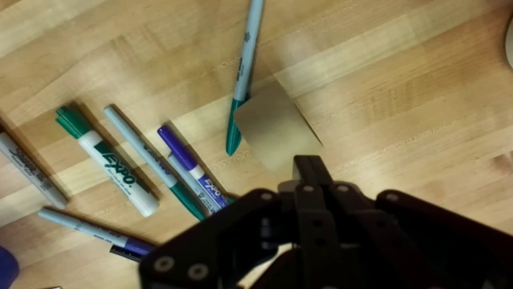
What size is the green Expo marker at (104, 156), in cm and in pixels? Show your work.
Physical size: about 12.0 cm
Edge pixels: (60, 108), (154, 211)
Size in pixels = sqrt((154 - 60)^2 + (211 - 108)^2) = 139 px
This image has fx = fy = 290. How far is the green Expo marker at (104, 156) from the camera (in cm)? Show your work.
Depth = focal length * physical size / size in pixels = 290 * 12.0 / 139 = 25.0 cm
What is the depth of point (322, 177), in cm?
14.0
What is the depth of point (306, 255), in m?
0.080
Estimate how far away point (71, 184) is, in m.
0.287
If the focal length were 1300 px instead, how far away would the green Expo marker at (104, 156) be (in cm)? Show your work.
Depth = focal length * physical size / size in pixels = 1300 * 12.0 / 139 = 112.2 cm
